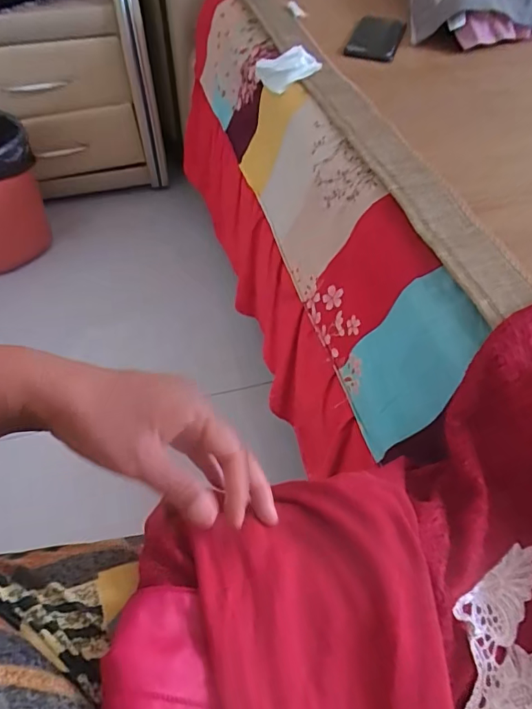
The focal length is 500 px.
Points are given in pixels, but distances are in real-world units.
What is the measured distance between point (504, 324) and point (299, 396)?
322 mm

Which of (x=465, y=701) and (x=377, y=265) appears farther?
(x=377, y=265)

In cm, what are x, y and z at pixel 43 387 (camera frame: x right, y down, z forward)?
(-12.4, 1.8, 27.6)

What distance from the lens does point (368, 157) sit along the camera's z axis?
57.0 centimetres

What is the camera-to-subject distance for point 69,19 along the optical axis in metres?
1.188

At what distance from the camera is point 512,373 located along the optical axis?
0.369 metres

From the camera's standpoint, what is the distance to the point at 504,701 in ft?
1.010

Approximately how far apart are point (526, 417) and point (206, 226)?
133.3 cm

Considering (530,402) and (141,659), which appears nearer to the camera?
(141,659)

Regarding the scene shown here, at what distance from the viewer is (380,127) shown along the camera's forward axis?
602 millimetres

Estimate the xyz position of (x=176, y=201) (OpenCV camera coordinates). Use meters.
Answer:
(-0.277, -0.475, 1.543)

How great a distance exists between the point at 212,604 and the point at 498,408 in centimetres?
24.1

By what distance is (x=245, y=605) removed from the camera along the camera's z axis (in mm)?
284

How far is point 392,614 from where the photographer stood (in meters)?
0.278

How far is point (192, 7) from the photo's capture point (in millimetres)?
1101

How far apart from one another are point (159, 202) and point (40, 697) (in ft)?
4.845

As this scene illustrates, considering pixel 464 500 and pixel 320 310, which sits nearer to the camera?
pixel 464 500

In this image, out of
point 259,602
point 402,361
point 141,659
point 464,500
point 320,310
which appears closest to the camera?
point 141,659

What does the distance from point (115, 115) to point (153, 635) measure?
55.37 inches

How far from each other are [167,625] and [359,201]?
1.504 feet

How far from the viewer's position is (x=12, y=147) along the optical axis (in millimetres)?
1111

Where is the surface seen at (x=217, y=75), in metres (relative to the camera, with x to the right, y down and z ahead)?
(-0.092, -0.533, 0.952)

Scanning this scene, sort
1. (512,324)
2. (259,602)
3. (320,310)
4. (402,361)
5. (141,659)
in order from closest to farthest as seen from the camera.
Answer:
(141,659), (259,602), (512,324), (402,361), (320,310)
